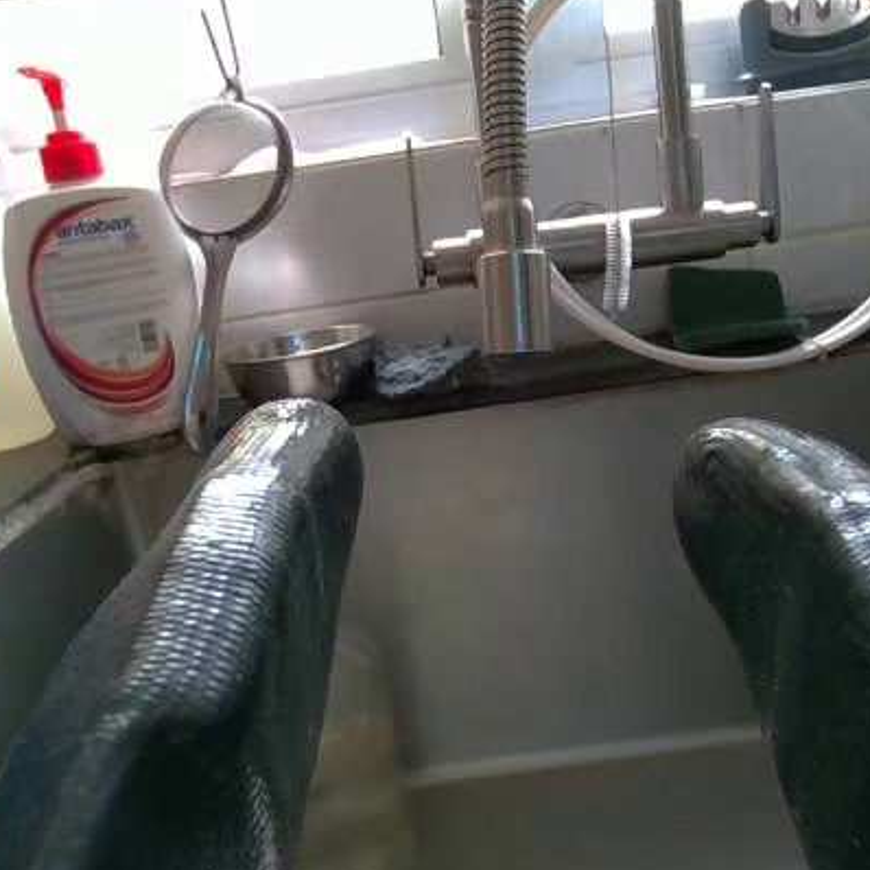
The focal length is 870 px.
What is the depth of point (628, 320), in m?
0.489
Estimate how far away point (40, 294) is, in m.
0.441
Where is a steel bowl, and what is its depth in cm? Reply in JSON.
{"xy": [320, 361], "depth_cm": 45.7}
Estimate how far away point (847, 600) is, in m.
0.066
